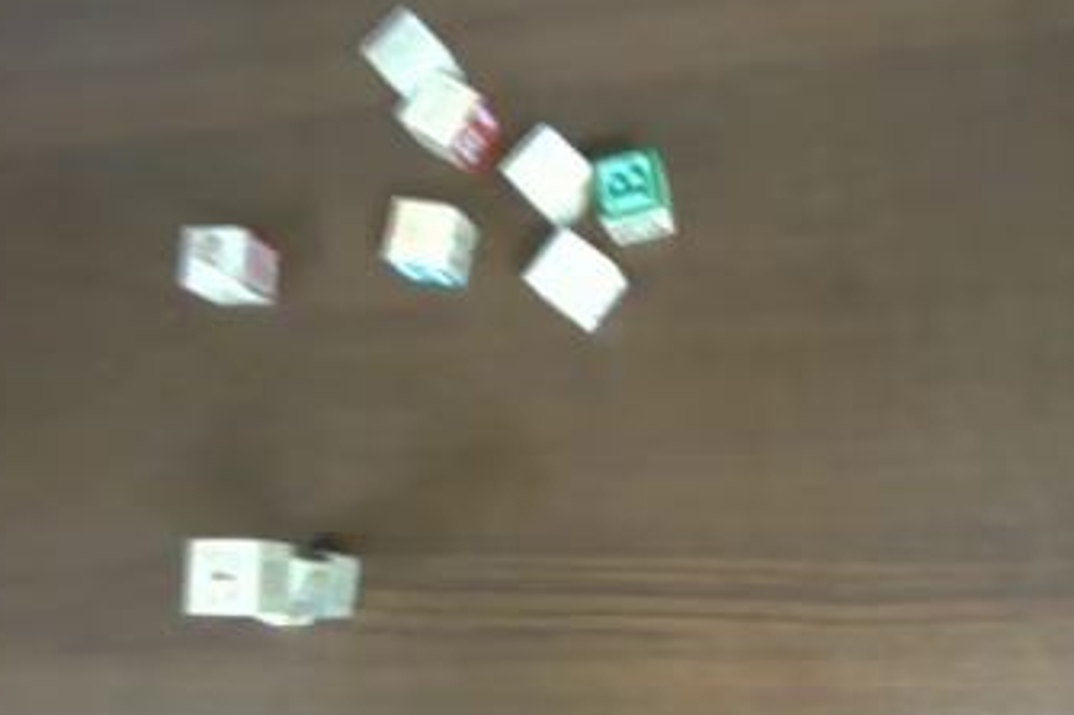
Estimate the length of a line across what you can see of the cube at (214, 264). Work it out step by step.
True size ≈ 4.4 cm
Endpoints: (181, 264), (277, 264)
Size in pixels = 277 − 181 = 96 px
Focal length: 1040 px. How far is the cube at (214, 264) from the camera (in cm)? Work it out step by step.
Depth = focal length × true size / size in pixels = 1040 × 4.4 / 96 = 47.7 cm
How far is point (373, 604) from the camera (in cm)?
50.2
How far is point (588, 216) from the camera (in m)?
0.505
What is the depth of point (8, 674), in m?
0.528
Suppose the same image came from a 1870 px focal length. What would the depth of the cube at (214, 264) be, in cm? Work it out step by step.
Depth = focal length × true size / size in pixels = 1870 × 4.4 / 96 = 85.7 cm
